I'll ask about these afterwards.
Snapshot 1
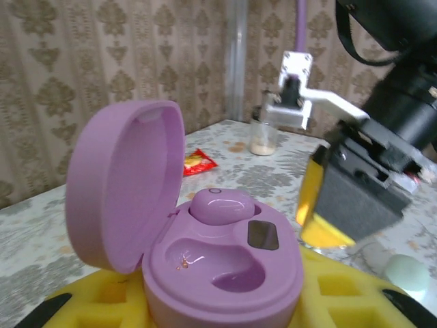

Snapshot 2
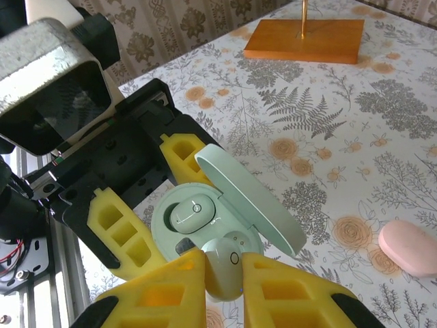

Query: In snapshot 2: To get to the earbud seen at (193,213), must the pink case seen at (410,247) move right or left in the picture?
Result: left
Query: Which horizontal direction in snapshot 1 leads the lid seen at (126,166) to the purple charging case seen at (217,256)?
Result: right
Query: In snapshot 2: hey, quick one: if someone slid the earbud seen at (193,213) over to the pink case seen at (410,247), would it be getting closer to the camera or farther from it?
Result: farther
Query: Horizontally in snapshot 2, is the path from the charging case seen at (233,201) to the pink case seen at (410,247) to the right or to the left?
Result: right
